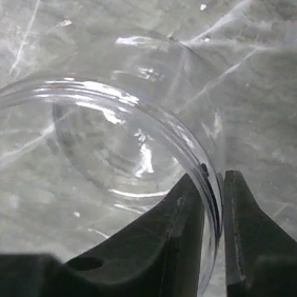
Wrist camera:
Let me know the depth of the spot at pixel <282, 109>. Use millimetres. Roughly 207 mm.
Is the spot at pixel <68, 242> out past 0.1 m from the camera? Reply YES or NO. YES.
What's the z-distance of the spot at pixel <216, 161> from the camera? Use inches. Depth: 8.8 in.
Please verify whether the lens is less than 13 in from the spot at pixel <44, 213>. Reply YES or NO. YES.
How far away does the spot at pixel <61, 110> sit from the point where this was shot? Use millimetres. About 230 mm from the camera.
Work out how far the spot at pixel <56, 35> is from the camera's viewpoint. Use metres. 0.216 m, roughly.
